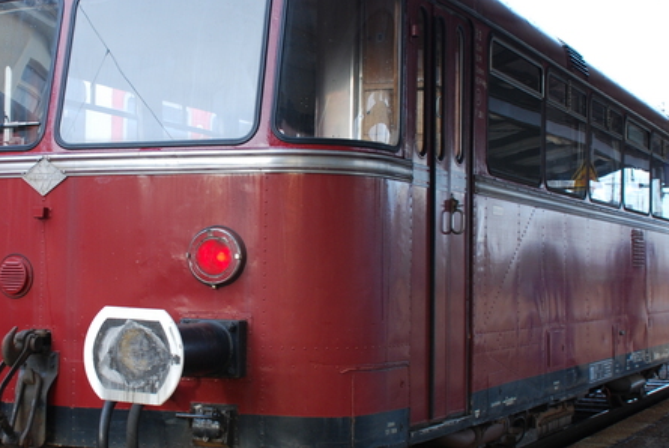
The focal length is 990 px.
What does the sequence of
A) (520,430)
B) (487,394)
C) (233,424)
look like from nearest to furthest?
1. (233,424)
2. (487,394)
3. (520,430)

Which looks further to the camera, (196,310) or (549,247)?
(549,247)

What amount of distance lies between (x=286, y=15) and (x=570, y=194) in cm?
320

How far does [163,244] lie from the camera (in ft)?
13.4

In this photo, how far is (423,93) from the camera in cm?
461

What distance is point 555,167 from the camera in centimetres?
636

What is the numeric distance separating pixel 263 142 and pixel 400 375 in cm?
121

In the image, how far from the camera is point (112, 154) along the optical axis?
4.18 m

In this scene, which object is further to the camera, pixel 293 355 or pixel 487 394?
pixel 487 394

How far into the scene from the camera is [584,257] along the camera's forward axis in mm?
6977

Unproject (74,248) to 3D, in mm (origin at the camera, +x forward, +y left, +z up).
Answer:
(4217, 1121, -108)

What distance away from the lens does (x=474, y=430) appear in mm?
5392

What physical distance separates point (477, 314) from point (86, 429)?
83.2 inches

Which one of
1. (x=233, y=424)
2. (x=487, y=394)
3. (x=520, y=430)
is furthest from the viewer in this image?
(x=520, y=430)

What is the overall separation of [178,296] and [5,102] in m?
1.28

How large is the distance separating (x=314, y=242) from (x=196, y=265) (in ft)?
1.62

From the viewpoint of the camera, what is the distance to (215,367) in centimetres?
390

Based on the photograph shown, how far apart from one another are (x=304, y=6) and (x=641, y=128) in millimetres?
5382

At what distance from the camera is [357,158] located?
13.5ft

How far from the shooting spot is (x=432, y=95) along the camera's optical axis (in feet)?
15.4

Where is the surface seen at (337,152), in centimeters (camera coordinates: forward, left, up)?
(409, -1, 29)

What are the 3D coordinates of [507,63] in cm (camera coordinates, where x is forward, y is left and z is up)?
(560, -95, 89)
